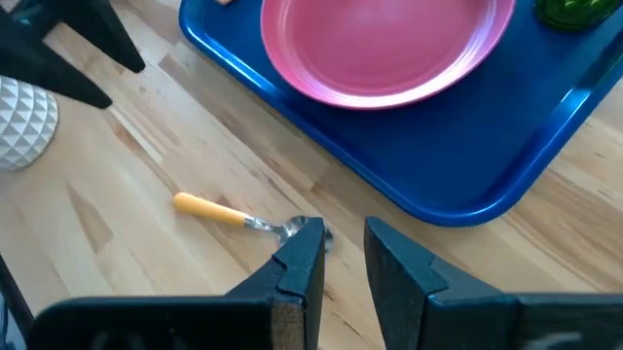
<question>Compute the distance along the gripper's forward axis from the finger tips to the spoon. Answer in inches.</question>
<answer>8.4 in.</answer>
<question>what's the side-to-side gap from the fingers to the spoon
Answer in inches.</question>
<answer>Left by 5.9 in.</answer>
